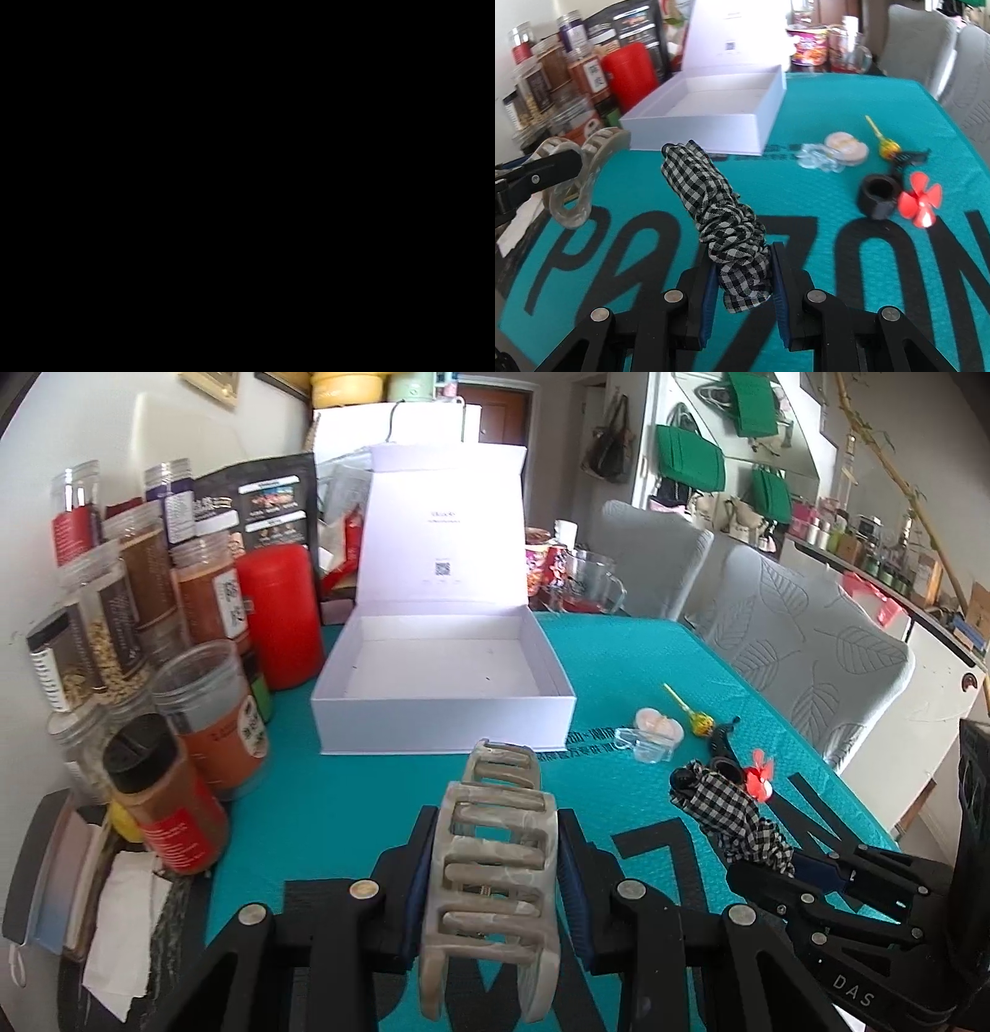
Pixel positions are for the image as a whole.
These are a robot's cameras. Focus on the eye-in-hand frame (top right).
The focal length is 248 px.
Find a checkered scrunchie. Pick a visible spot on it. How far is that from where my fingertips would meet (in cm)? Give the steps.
Where the fingertips would meet: at (746, 251), depth ≈ 12.9 cm
Checkered scrunchie: at (723, 219), depth ≈ 10.7 cm
Ahead = object depth - fingertip depth = 10.7 - 12.9 = -2.2 cm
Right of the fingertips ≈ -1.1 cm
Down from the fingertips ≈ -2.1 cm
Total distance = √(ahead² + right² + down²) = √((-2.2)² + (-1.1)² + (-2.1)²) = 3.2 cm
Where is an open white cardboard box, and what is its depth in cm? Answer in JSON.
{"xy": [706, 118], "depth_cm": 29.5}
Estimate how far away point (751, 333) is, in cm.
15.5
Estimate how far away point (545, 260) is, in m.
0.22
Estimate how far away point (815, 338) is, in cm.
6.2
